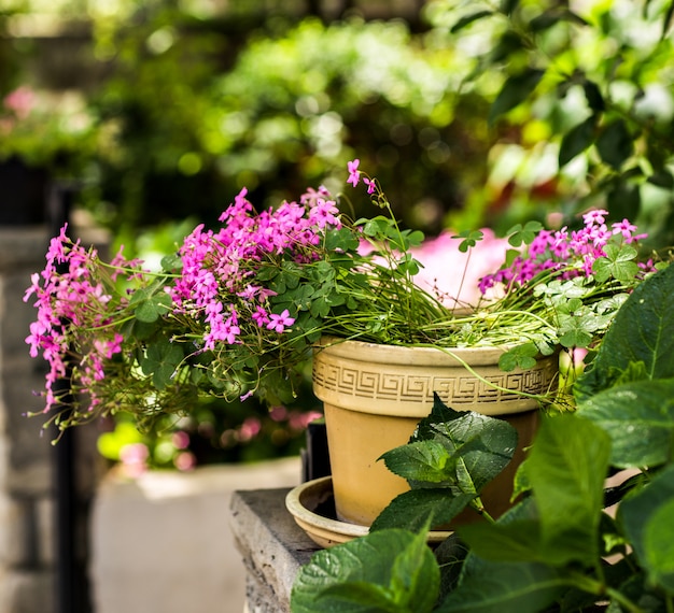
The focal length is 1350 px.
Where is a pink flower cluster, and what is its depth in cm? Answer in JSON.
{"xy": [71, 312], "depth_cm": 141.3}
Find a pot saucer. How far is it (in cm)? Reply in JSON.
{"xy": [324, 515], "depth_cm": 146.3}
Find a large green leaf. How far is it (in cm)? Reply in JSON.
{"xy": [569, 486], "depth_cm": 103.3}
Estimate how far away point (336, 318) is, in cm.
134.1
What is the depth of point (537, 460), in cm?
103.9
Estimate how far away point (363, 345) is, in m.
1.319
